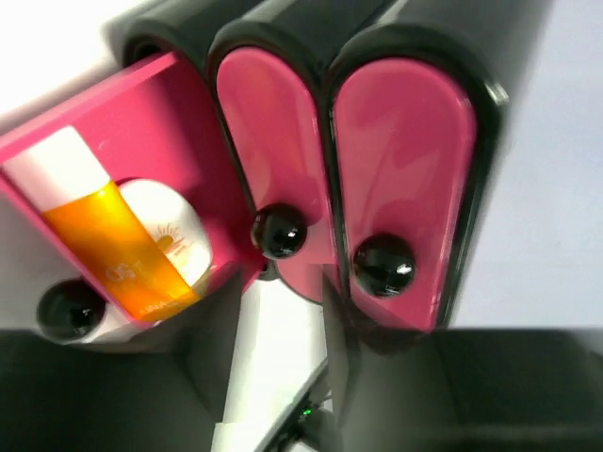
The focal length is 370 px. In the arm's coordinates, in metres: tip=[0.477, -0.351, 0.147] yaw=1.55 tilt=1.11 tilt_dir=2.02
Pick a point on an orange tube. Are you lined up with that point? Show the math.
Orange tube: at (114, 245)
Where the gripper would land if lowered vertically: (152, 229)
Error right in the image ≈ -0.020 m
Error up in the image ≈ 0.001 m
Image right, in the arm's axes = (cos(yaw), sin(yaw)) = (cos(1.55), sin(1.55)) = (0.021, 1.000)
Image up, in the arm's axes = (-sin(yaw), cos(yaw)) = (-1.000, 0.021)
Move = error right × image right + error up × image up = -0.020 × (0.021, 1.000) + 0.001 × (-1.000, 0.021) = (-0.001, -0.020) m
New position = tip + move = (0.477, -0.351) + (-0.001, -0.020) = (0.476, -0.371) m
Length of the move = √((-0.001)² + (-0.020)²) = 0.02002 m
Lined up (within 0.02 m)? 0.02002 ≥ 0.02, so no
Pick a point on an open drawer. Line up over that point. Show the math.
Open drawer: at (161, 104)
Where the gripper would land if lowered vertically: (152, 229)
Error right in the image ≈ 0.037 m
Error up in the image ≈ 0.054 m
Image right, in the arm's axes = (cos(yaw), sin(yaw)) = (cos(1.55), sin(1.55)) = (0.021, 1.000)
Image up, in the arm's axes = (-sin(yaw), cos(yaw)) = (-1.000, 0.021)
Move = error right × image right + error up × image up = 0.037 × (0.021, 1.000) + 0.054 × (-1.000, 0.021) = (-0.053, 0.038) m
New position = tip + move = (0.477, -0.351) + (-0.053, 0.038) = (0.424, -0.313) m
Length of the move = √((-0.053)² + 0.038²) = 0.065 m
Already lined up (within 0.02 m)? 0.065 ≥ 0.02, so no
